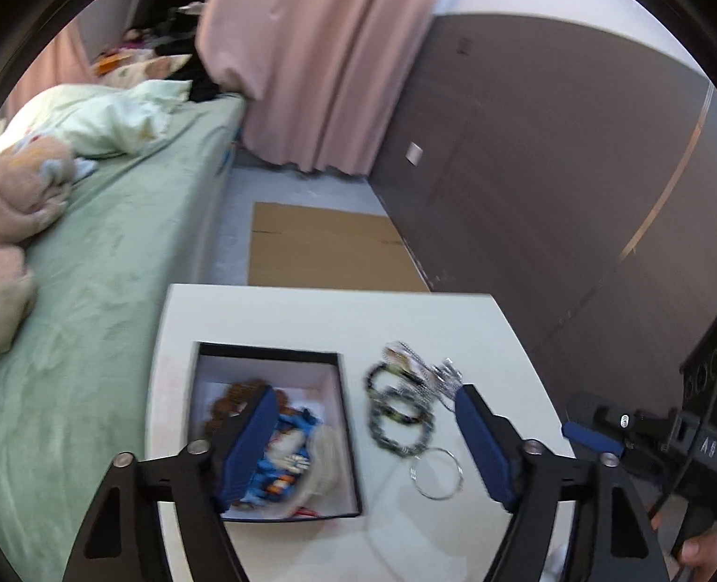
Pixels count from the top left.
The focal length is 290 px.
need distance the surface at x=346, y=241 to the surface at x=227, y=153
Roughly is fine.
=> From the surface at x=346, y=241 to the surface at x=227, y=153 it is 589 mm.
The surface at x=227, y=153 is it farther from camera than the surface at x=346, y=241? Write 1 for yes and 0 for no.
=> 0
Measure how far the surface at x=452, y=450 and the surface at x=167, y=251 are from each other. Roughly is fine.
=> The surface at x=167, y=251 lies at a distance from the surface at x=452, y=450 of about 390 mm.
